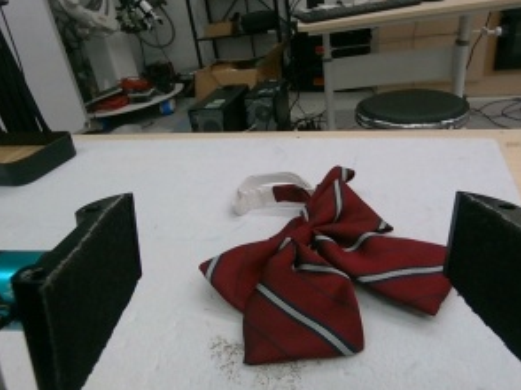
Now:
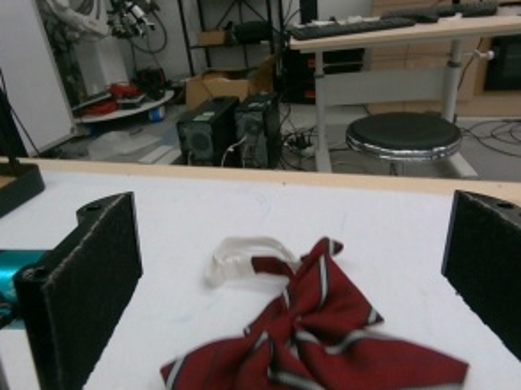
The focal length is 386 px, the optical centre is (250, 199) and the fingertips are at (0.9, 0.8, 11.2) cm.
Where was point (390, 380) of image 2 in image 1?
[397, 262]
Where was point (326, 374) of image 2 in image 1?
[343, 262]
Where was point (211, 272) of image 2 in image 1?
[237, 201]
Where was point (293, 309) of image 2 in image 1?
[312, 220]
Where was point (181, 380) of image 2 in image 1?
[218, 271]
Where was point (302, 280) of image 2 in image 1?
[318, 199]
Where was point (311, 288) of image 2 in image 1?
[327, 204]
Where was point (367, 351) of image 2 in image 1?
[377, 245]
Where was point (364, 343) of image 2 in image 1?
[374, 239]
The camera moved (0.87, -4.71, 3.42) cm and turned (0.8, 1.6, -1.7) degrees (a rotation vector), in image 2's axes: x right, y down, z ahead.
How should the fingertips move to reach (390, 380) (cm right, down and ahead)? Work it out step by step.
In image 1: (397, 262)
Lens distortion: small
Corrected for the turn = (397, 262) rotated by (-0.8, -1.6, 1.7) degrees = (383, 271)
Parallax in y = 271 - 380 = -109 px
Pixels from centre = 271 - 199 = 72 px
Depth = (focal length * move down - pixels from centre * move ahead) / parallax = (386 * (-4.71) - 72 * 3.42) / (-109) = (-1818.06 - 246.24) / (-109) = -2064.3 / (-109) = 18.9 cm
Right of the camera = (x - centre x) * depth / focal length = (390 - 250) * 18.9 / 386 = 6.9 cm
Down from the camera = (y - centre y) * depth / focal length = (380 - 199) * 18.9 / 386 = 8.9 cm
From the fingertips = (right, down, depth) - fingertips = (6.9, 8.9, 18.9) - (0.9, 0.8, 11.2) = (6.0, 8.1, 7.7) cm
If I closed now, would that point be between the fingertips? no
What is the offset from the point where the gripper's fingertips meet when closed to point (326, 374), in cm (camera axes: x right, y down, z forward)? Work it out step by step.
In image 1: (343, 262)
Lens distortion: small
Corrected for the turn = (343, 262) rotated by (-0.8, -1.6, 1.7) degrees = (330, 270)
Parallax in y = 270 - 374 = -104 px
Pixels from centre = 270 - 199 = 71 px
Depth = (focal length * move down - pixels from centre * move ahead) / parallax = (386 * (-4.71) - 71 * 3.42) / (-104) = (-1818.06 - 242.82) / (-104) = -2060.88 / (-104) = 19.8 cm
Right of the camera ≈ 4.0 cm
Down from the camera ≈ 9.1 cm
From the fingertips = (right, down, depth) - fingertips = (4.0, 9.1, 19.8) - (0.9, 0.8, 11.2) = (3.1, 8.3, 8.6) cm
If I closed now, would that point be between the fingertips? no
